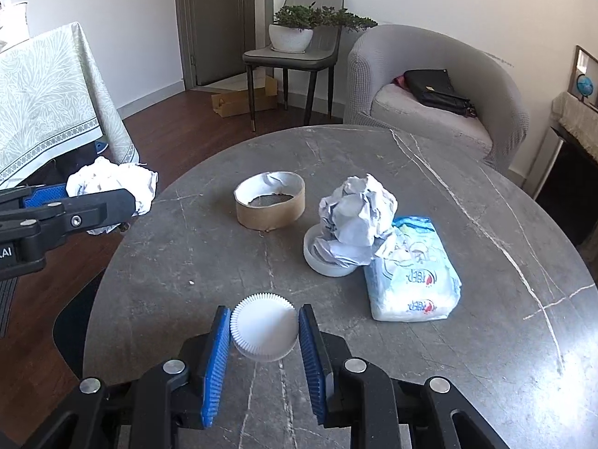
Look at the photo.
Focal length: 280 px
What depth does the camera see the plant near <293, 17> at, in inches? 37.8 inches
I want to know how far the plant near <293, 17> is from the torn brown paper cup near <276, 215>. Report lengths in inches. 48.2 inches
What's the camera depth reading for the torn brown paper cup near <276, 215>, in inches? 7.7 inches
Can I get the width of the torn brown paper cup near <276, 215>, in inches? 1.9 inches
